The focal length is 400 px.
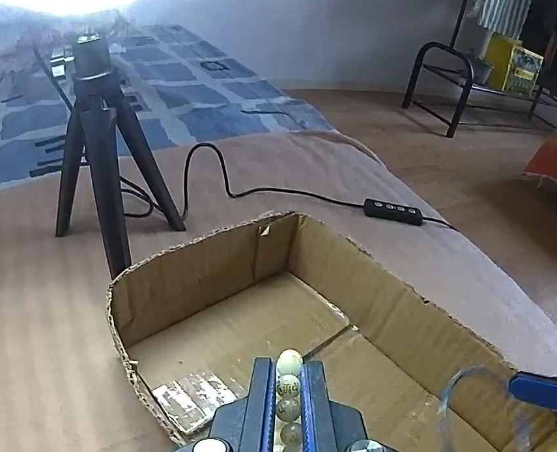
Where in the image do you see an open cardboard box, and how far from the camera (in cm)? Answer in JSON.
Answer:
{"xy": [421, 328], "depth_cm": 25.8}

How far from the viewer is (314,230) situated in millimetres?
310

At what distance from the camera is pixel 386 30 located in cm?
184.5

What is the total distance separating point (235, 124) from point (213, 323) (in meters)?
0.401

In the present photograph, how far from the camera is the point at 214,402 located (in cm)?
23.0

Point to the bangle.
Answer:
[452, 387]

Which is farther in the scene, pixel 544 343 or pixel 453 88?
pixel 453 88

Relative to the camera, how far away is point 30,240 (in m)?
0.333

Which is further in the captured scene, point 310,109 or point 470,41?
point 470,41

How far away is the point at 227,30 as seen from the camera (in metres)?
1.501

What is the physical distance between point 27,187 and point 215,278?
10.83 inches

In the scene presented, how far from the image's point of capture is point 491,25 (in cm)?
157.2

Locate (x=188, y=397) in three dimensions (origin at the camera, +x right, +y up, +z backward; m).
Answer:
(-0.057, -0.106, -0.231)

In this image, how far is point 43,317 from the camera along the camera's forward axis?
0.267 m

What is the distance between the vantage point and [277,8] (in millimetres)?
1538

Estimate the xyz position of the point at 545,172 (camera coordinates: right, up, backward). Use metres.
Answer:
(1.074, 0.245, -1.365)

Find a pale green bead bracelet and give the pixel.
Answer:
[288,363]

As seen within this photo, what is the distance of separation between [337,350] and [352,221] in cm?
17.9

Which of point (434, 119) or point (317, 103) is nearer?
point (317, 103)

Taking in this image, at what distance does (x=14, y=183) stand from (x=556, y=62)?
8.564 ft
